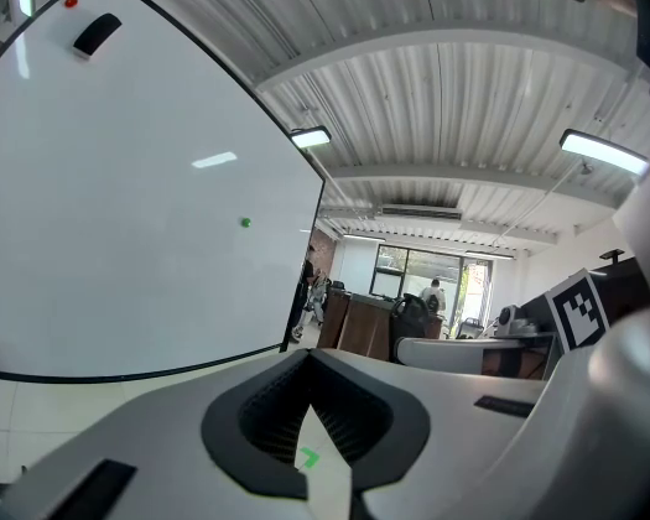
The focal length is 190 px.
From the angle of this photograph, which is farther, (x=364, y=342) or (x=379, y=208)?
(x=379, y=208)

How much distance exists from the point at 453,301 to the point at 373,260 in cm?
254.6

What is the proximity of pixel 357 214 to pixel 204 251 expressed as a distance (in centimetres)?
379.4

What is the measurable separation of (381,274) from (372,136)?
3623 mm

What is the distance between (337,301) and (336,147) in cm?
206.0

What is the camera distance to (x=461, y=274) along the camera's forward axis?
4606 mm

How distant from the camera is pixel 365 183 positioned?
10.037ft

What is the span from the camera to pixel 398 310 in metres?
1.23

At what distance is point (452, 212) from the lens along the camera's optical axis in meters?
2.80

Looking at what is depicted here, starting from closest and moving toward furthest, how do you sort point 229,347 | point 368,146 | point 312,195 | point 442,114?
point 229,347
point 312,195
point 442,114
point 368,146

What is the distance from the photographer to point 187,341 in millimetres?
445

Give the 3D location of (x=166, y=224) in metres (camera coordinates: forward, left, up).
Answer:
(0.355, 0.376, 0.083)

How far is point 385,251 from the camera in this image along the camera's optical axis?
16.224 feet

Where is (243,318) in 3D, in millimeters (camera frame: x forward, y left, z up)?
(640, 301, -220)

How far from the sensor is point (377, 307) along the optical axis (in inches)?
81.01

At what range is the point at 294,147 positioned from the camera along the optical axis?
28.22 inches

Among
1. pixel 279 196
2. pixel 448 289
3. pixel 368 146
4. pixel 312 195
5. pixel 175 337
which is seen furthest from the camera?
pixel 448 289

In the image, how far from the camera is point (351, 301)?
2235mm

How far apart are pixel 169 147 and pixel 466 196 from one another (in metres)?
3.64

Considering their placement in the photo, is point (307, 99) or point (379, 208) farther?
point (379, 208)

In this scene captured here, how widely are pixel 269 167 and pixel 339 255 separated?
4.44 metres

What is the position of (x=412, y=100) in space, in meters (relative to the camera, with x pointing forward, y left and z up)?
(1.366, -0.857, 1.502)
